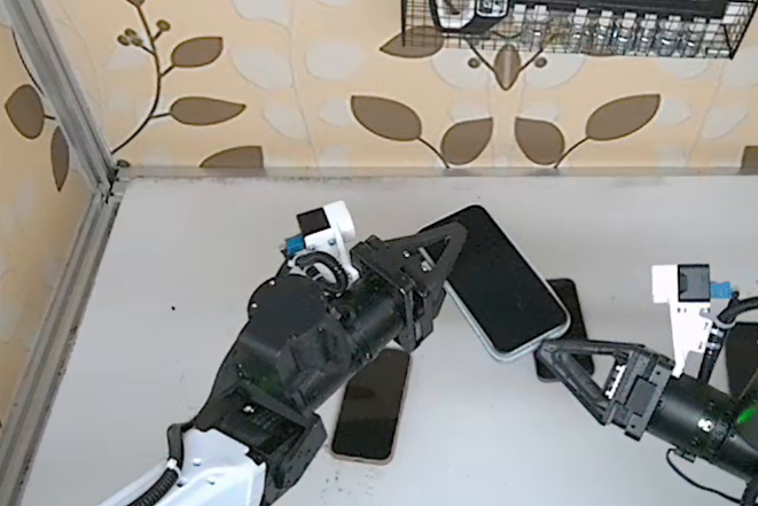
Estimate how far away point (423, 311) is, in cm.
70.1
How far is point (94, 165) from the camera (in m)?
1.23
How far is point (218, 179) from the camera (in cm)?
122.5
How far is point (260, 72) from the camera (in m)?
1.13
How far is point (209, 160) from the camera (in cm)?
125.1
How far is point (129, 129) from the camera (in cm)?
121.7
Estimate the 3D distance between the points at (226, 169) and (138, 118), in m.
0.14
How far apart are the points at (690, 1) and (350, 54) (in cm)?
45.6
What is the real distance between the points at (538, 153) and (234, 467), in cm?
78.3
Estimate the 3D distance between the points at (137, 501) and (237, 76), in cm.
74.1
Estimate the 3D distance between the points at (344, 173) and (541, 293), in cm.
58.7
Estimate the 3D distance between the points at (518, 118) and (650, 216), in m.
0.24
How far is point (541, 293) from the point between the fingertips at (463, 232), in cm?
9.1
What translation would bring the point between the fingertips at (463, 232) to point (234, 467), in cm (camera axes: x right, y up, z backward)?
-15.8, -16.5, 17.6
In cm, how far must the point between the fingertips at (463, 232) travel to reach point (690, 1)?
33.3
